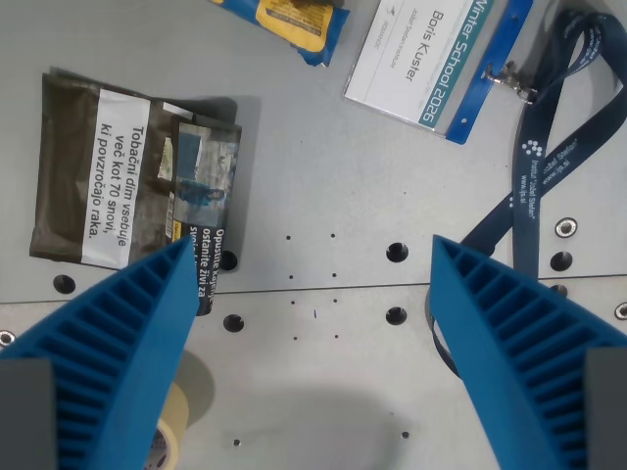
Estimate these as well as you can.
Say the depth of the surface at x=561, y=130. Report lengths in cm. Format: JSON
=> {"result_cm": 44.1}
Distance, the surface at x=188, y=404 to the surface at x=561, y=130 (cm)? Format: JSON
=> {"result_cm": 39.3}
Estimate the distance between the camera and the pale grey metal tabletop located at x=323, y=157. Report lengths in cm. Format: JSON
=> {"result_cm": 45.1}
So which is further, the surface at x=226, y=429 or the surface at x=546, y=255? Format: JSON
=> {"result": "surface at x=226, y=429"}
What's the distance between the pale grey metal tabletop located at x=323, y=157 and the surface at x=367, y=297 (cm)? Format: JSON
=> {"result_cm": 12.9}
